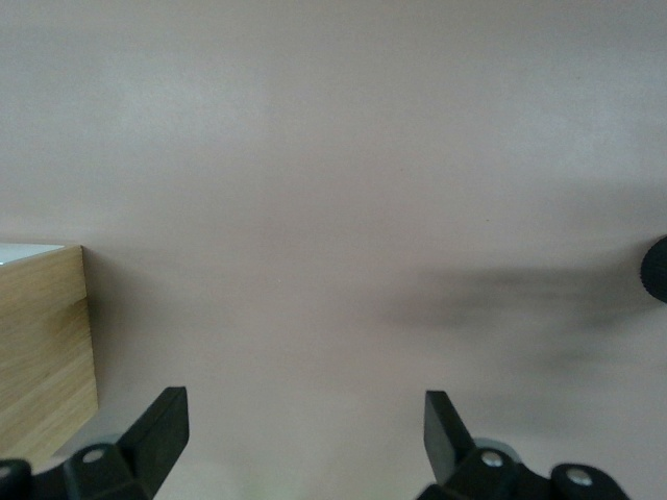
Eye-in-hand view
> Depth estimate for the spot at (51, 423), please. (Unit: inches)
20.1
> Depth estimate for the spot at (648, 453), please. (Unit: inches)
22.8
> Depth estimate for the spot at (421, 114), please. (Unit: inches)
19.5
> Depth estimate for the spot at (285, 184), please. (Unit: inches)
20.5
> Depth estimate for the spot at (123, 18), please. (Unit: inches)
19.2
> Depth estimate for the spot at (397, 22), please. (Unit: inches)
18.7
